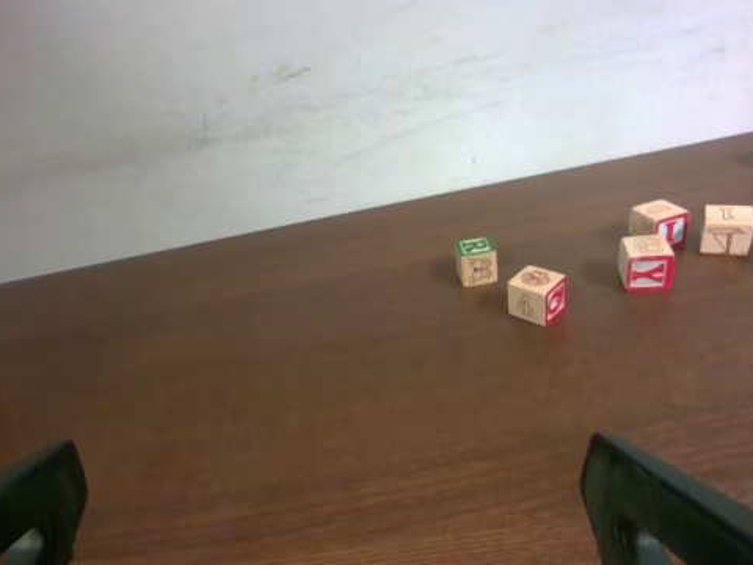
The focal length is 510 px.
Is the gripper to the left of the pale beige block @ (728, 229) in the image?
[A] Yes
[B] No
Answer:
A
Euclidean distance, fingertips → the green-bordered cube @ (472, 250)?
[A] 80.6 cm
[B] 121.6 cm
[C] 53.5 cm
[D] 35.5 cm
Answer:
D
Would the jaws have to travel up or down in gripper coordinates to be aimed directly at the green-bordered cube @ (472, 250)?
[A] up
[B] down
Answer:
B
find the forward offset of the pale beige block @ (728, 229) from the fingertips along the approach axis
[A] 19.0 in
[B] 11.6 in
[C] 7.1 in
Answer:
B
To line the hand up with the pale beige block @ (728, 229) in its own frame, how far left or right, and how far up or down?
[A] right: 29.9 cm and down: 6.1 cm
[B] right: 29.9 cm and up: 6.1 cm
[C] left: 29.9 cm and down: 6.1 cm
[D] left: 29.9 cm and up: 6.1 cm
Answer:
A
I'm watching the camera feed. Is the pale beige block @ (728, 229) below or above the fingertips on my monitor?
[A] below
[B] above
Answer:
B
